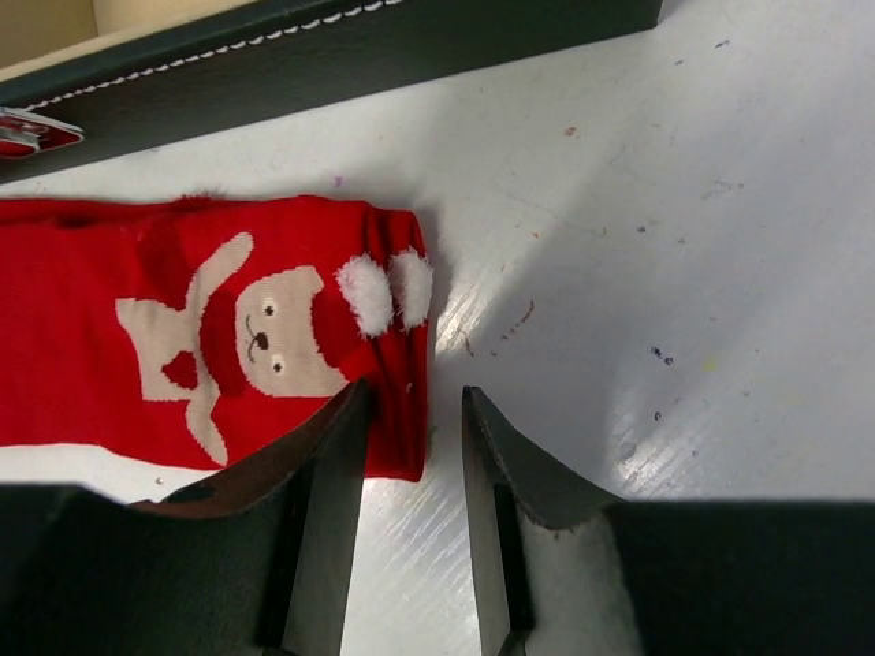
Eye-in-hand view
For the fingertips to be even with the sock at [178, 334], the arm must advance 2.3 cm.
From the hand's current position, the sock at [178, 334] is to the left.
